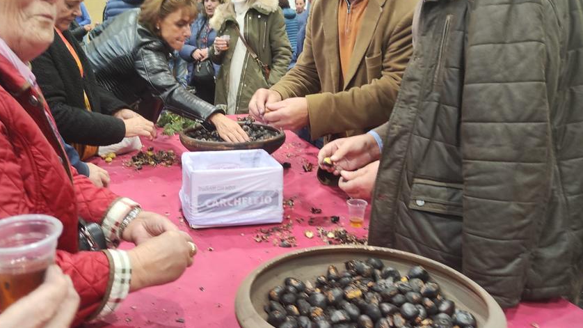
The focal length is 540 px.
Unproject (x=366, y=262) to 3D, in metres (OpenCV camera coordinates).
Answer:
(0.18, 0.24, 1.32)

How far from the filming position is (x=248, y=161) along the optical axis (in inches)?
86.1

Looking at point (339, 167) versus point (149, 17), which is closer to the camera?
point (339, 167)

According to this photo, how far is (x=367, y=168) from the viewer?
6.40 feet

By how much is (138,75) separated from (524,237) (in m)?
2.58

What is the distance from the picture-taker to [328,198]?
2.24 meters

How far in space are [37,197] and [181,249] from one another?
0.34 metres

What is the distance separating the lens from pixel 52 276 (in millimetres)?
676

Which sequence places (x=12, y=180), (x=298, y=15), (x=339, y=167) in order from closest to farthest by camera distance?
(x=12, y=180), (x=339, y=167), (x=298, y=15)

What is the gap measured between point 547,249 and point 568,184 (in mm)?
183

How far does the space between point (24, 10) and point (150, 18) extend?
2.02m

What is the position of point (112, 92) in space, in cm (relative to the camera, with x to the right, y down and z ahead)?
(-113, -45, 332)

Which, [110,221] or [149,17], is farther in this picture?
[149,17]

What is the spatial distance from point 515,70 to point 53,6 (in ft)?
3.80

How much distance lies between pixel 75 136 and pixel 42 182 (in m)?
1.35

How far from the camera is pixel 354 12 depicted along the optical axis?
2635 millimetres

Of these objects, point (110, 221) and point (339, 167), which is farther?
point (339, 167)

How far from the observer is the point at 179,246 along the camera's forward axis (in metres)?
1.25

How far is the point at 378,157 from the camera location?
2.18 m

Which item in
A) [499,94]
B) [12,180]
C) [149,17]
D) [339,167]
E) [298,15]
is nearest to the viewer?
[12,180]

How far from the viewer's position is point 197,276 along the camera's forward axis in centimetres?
155

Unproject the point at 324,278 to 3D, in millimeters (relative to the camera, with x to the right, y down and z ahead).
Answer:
(77, 269, 1290)

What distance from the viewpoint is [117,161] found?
2.70m
